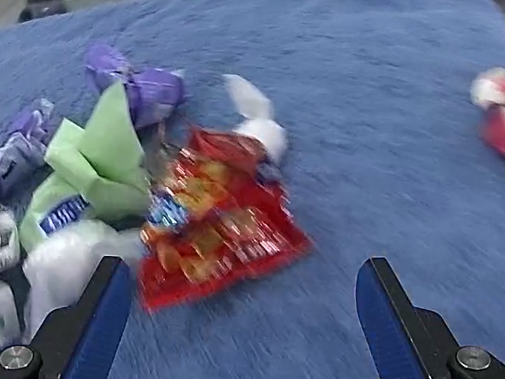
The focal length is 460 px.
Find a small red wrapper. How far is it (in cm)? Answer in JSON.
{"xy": [217, 227], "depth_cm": 20.7}
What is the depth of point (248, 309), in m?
0.203
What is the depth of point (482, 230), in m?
0.206
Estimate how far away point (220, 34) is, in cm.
37.8
